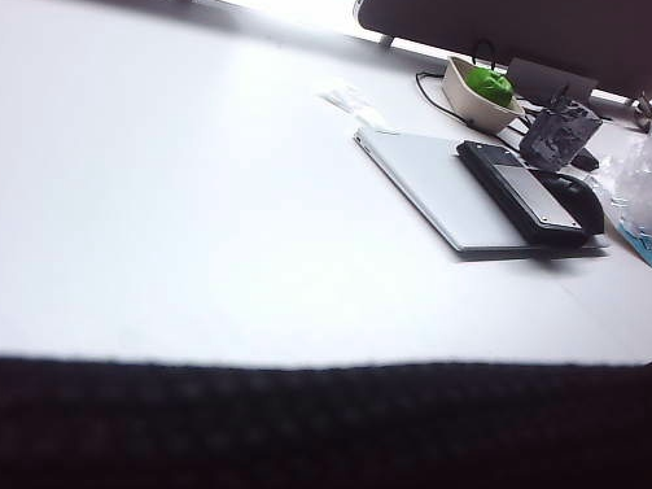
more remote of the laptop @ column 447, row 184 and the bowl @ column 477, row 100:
The bowl.
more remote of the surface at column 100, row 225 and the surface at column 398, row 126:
The surface at column 398, row 126.
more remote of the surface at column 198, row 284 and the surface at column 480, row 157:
The surface at column 480, row 157.
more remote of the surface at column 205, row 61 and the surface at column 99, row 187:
The surface at column 205, row 61.
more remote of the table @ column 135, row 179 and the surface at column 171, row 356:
The table @ column 135, row 179.
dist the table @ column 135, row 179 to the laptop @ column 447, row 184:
15.4 inches.
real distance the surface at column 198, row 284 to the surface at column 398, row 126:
19.3 inches.
